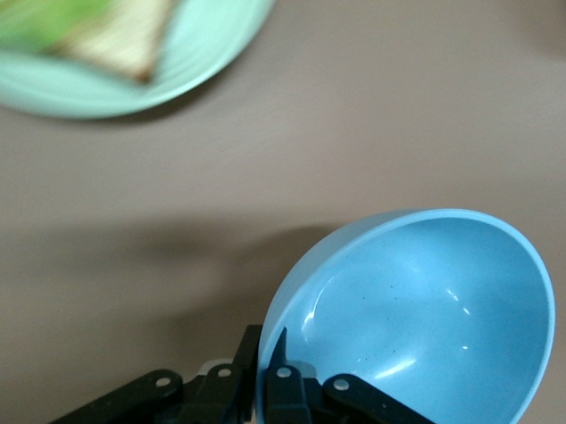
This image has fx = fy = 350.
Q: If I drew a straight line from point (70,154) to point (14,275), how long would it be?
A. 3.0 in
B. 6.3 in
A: A
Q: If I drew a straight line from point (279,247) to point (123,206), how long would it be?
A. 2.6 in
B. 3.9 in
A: B
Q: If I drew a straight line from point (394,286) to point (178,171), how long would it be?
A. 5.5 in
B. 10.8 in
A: A
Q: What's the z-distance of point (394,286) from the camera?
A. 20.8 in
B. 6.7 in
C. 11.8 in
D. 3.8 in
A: B
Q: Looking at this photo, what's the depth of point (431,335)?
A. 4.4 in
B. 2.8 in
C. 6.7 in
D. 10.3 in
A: C
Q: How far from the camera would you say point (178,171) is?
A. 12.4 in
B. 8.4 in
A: B
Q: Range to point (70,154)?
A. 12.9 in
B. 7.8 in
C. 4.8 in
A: B
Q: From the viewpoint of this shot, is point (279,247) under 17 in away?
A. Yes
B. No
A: A
